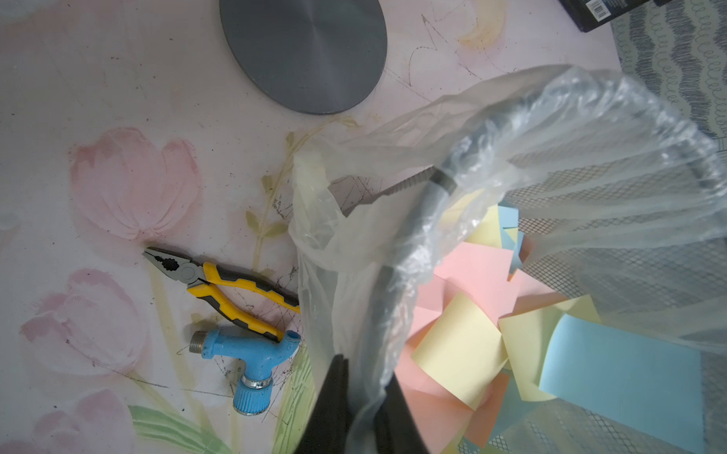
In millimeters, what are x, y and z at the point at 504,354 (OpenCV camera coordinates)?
(113, 96, 218)

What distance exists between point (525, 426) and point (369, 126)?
329 millimetres

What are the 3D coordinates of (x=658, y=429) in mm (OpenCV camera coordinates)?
(178, 114, 166)

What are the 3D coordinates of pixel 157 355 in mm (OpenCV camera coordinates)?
(-215, 125, 278)

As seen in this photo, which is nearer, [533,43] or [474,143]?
[474,143]

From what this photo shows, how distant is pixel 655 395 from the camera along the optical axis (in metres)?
0.169

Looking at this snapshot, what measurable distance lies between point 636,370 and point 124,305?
1.402 ft

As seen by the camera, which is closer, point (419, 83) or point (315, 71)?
point (315, 71)

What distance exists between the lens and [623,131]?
5.12 inches

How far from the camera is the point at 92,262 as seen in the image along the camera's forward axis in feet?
0.839

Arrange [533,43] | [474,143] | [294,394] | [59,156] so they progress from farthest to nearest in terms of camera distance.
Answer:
[533,43]
[294,394]
[59,156]
[474,143]

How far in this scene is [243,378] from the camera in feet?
0.964

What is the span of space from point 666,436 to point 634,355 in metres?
0.041

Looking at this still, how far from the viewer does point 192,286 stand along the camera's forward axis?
0.896ft

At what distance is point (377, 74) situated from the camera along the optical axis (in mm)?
340

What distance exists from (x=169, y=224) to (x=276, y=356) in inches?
6.89

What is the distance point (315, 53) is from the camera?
312mm

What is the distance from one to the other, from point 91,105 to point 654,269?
0.480 metres

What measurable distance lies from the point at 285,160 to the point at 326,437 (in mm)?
292

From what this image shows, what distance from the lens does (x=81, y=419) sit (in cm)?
25.9

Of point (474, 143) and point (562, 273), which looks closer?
point (474, 143)

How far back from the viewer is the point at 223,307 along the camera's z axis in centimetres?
28.3

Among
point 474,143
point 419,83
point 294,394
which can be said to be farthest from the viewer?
point 419,83
